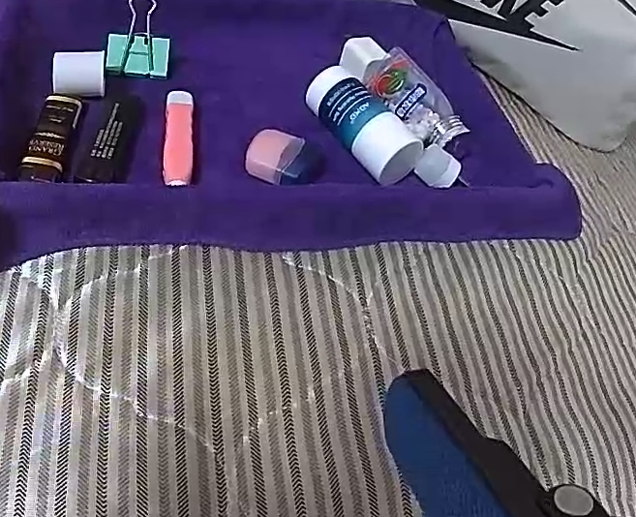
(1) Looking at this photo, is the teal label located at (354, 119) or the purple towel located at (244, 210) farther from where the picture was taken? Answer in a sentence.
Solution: Seen from the camera, of the teal label located at (354, 119) and the purple towel located at (244, 210) the further one is the teal label.
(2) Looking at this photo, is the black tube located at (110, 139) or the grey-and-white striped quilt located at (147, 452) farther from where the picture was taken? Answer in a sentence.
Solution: Seen from the camera, of the black tube located at (110, 139) and the grey-and-white striped quilt located at (147, 452) the further one is the black tube.
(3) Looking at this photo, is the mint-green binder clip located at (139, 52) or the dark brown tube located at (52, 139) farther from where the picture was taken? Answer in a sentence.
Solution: Seen from the camera, of the mint-green binder clip located at (139, 52) and the dark brown tube located at (52, 139) the further one is the mint-green binder clip.
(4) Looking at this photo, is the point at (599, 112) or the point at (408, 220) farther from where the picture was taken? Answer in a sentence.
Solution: Seen from the camera, of the point at (599, 112) and the point at (408, 220) the further one is the point at (599, 112).
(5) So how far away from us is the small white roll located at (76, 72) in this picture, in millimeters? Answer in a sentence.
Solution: As far as I can tell, the small white roll located at (76, 72) is 318 mm from the camera.
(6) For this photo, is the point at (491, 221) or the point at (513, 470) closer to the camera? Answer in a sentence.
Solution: When the point at (491, 221) and the point at (513, 470) are compared by distance to the camera, the closer is the point at (513, 470).
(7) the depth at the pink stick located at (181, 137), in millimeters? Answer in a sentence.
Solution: In camera coordinates, the pink stick located at (181, 137) has a depth of 320 mm.
